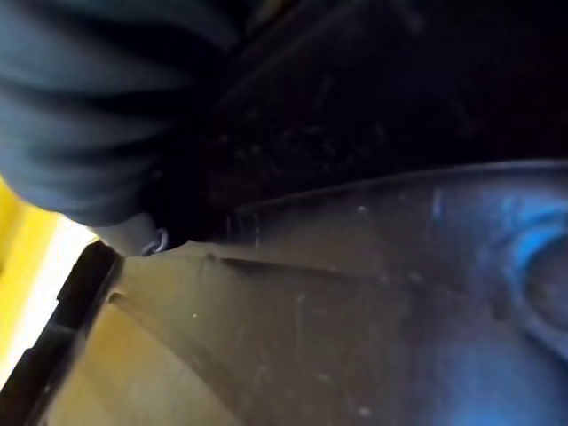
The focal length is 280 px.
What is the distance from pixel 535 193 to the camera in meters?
0.072

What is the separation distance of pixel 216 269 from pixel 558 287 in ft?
0.353

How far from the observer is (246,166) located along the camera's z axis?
88 millimetres

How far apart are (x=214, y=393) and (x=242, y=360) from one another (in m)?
0.018

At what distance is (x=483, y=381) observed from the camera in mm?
68

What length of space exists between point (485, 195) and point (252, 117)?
2.66 inches

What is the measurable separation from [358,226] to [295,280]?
29 millimetres

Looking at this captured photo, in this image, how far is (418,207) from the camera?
0.086 metres

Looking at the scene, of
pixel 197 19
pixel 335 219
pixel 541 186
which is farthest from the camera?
pixel 335 219

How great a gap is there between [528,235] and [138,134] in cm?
10.0

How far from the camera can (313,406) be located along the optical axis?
3.43 inches

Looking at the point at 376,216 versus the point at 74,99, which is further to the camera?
the point at 376,216

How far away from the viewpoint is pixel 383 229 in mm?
90

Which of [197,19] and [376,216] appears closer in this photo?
[197,19]

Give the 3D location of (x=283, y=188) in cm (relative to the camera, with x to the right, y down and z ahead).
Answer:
(0.4, -1.3, 9.6)

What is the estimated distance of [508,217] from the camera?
0.075 meters

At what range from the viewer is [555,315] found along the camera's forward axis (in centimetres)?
6.5

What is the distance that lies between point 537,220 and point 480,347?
0.035 m

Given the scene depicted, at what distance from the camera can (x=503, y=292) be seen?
0.240 ft

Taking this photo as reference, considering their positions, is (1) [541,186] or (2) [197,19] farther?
(1) [541,186]

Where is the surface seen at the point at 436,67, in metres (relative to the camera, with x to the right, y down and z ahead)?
(0.039, -0.037, 0.066)

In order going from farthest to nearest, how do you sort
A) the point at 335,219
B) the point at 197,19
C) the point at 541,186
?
the point at 335,219
the point at 541,186
the point at 197,19

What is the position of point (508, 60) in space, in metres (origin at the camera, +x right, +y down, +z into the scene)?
(0.055, -0.038, 0.064)
